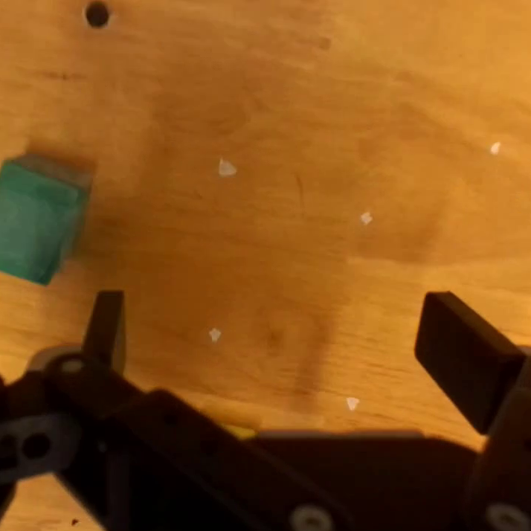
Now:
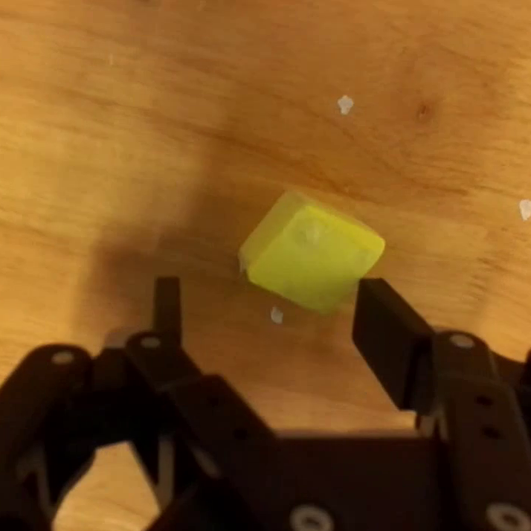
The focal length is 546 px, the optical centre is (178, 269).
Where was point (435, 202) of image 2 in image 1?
[285, 400]
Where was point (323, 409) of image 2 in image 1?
out of view
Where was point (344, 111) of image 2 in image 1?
[214, 338]
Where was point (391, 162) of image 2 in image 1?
[251, 373]
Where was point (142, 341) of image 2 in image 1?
on the gripper
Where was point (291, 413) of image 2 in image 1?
out of view
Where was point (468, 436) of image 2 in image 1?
on the gripper
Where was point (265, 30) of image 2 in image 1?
[152, 284]
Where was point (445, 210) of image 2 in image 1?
[293, 406]
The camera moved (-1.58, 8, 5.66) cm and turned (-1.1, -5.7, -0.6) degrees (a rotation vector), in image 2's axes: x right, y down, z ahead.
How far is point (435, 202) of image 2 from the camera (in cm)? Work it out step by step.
In image 1: (285, 400)
Lens distortion: small
With the camera's turn undone = (285, 400) rotated by (1.1, 5.7, 0.6) degrees = (341, 393)
Shift in y = 393 - 202 = 191 px
Pixels from centre = 393 - 269 = 124 px
Depth = (focal length * move down - pixels from centre * move ahead) / shift = (546 * 8 - 124 * 5.66) / 191 = (4368 - 701.84) / 191 = 3666.16 / 191 = 19.2 cm
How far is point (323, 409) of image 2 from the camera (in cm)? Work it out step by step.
In image 1: out of view, so can't triangulate
Depth by eye ~ 21.4 cm
